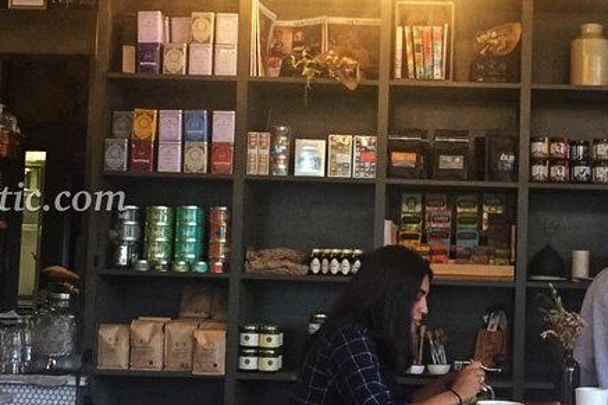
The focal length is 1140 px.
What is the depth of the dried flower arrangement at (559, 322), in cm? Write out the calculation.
Edge pixels: (547, 284), (570, 352)
Actual span ≈ 24.4 cm
Apparent span = √((570 − 547)² + (352 − 284)²) = 72 px
Distance = focal length × actual span ÷ apparent span = 1140 × 24.4 ÷ 72 = 386.3 cm
